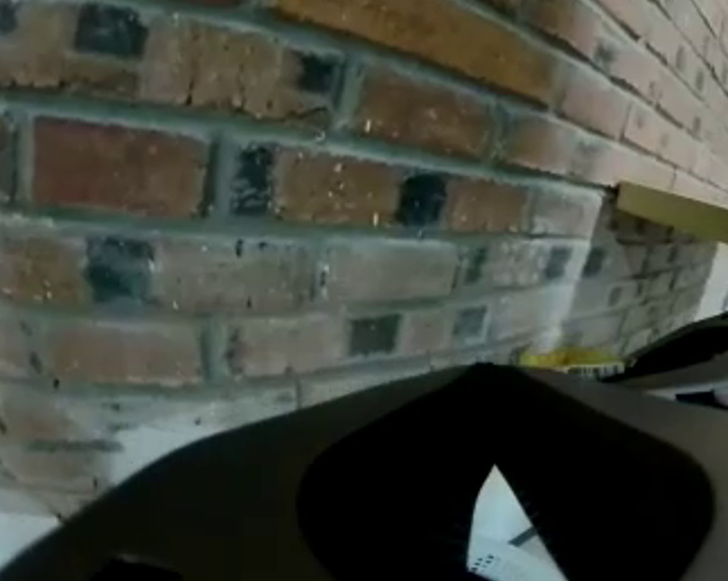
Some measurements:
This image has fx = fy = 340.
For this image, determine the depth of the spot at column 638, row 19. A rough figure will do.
About 8 in.
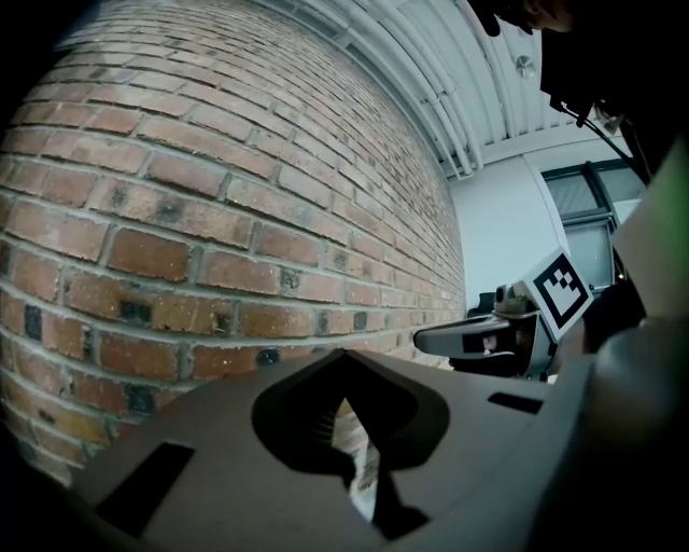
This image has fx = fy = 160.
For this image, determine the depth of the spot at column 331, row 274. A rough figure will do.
About 12 in.
